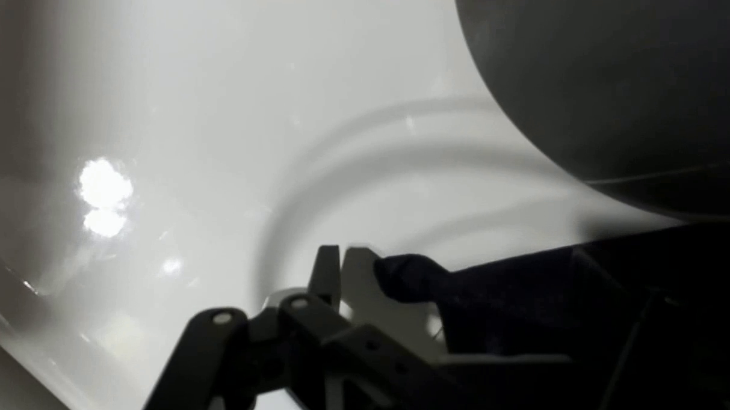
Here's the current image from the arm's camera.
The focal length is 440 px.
Query: distance from camera to the surface at (507, 258), in cm?
Result: 16.0
Query: Estimate how far from the lens the surface at (192, 63) is. (Unit: cm)
Result: 17.2
Query: Could you work out the distance between the surface at (92, 31) and the surface at (463, 112), in cm?
Result: 14.6
Query: Tell me the distance from the camera to the surface at (280, 172). (Unit: cm)
Result: 16.9
Query: depth from camera for the surface at (219, 157)
(Unit: cm)
Result: 17.0
